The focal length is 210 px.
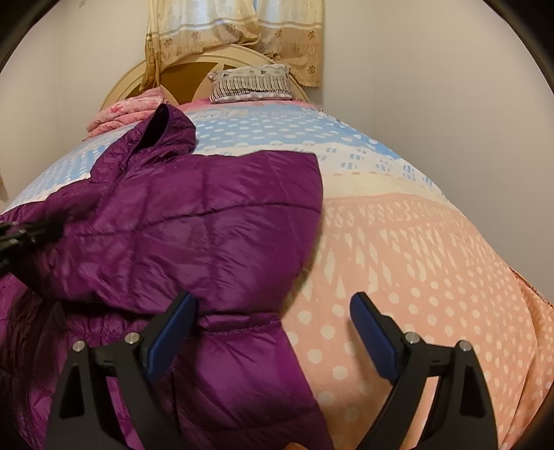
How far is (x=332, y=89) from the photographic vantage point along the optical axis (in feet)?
4.712

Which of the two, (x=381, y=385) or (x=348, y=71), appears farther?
(x=348, y=71)

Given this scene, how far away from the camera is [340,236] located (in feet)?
0.659

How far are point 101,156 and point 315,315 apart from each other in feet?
1.688

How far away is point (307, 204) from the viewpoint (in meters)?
0.169

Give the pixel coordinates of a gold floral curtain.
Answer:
(239, 31)

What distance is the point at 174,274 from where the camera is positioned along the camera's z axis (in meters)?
0.124

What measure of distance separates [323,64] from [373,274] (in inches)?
73.48

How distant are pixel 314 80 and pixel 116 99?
1.678 metres

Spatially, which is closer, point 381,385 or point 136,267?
point 381,385

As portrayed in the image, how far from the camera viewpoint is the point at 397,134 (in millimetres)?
1308

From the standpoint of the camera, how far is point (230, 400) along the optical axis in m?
0.081

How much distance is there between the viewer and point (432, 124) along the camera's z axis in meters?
0.916

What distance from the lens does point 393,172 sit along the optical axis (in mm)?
337

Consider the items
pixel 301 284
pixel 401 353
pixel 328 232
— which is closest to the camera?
pixel 401 353

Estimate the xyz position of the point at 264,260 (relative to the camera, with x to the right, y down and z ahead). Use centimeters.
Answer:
(-0.4, 1.5, 13.2)

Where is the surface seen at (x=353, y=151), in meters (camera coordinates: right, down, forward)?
(0.180, -0.184, 0.408)

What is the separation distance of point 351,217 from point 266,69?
1.527 meters
